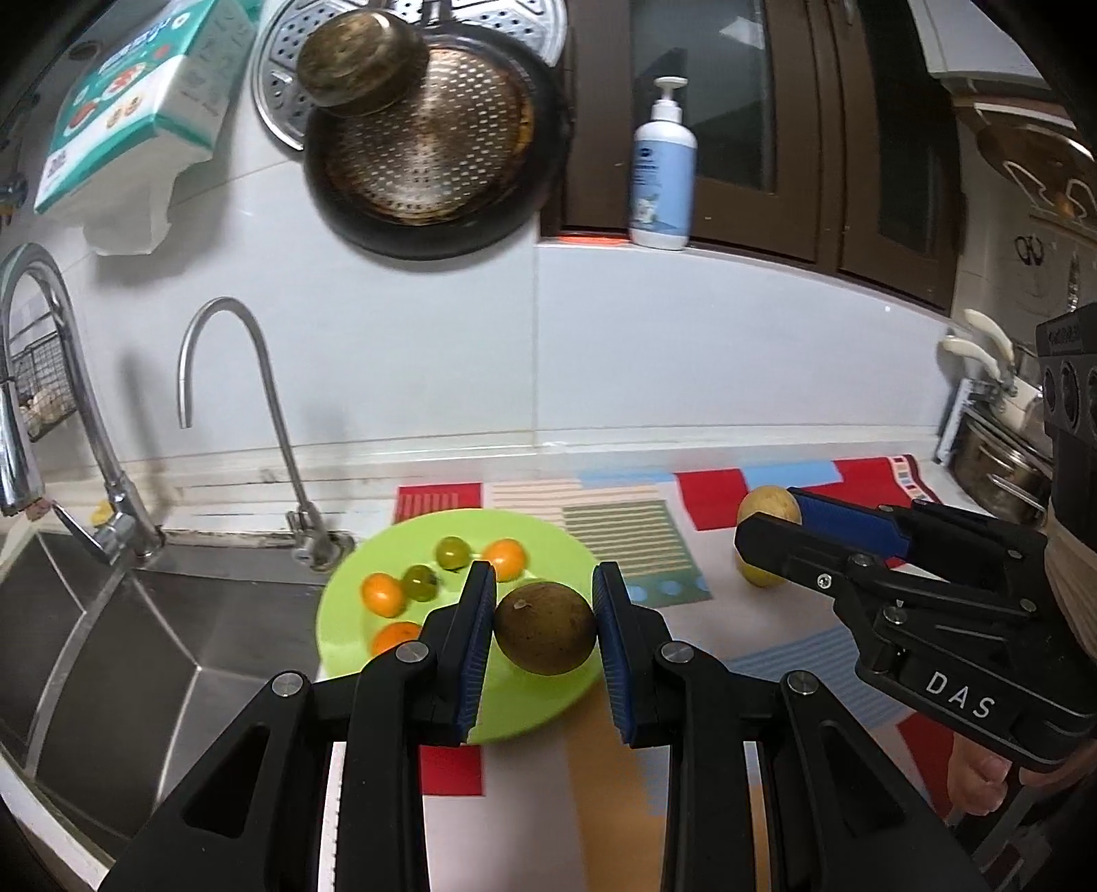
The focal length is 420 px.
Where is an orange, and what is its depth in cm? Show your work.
Location: (508, 556)
Edge pixels: (493, 542), (519, 575)
Span in the image = sqrt((519 - 493)^2 + (575 - 542)^2) = 42 px
Actual span: about 3.3 cm
Depth = focal length * actual span / span in the image = 420 * 3.3 / 42 = 33.0 cm
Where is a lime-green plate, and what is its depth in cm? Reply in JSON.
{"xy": [520, 701], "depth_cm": 23.0}
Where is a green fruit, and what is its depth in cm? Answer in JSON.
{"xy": [420, 583], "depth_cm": 29.7}
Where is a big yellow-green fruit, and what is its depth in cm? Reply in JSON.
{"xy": [771, 499], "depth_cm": 13.6}
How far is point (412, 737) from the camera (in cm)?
6.1
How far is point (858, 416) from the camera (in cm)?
47.5
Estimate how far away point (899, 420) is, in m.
0.489
